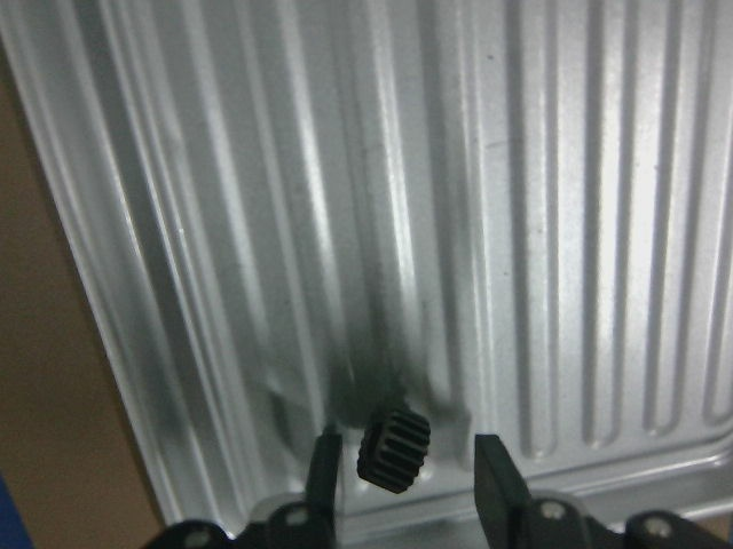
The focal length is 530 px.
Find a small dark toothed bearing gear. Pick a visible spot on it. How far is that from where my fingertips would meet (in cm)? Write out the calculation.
Where the fingertips would meet: pixel (408, 466), depth ≈ 16.0 cm
Small dark toothed bearing gear: pixel (395, 440), depth ≈ 14.4 cm
Forward = object depth − fingertip depth = 14.4 − 16.0 = -1.6 cm
Right of the fingertips ≈ -0.5 cm
Down from the fingertips ≈ -1.2 cm
Total distance = √(forward² + right² + down²) = √((-1.6)² + (-0.5)² + (-1.2)²) = 2.1 cm
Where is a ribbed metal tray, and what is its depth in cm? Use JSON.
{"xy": [332, 206], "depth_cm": 13.3}
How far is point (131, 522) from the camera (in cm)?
15.8
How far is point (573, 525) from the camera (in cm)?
10.7
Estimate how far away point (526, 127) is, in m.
0.132
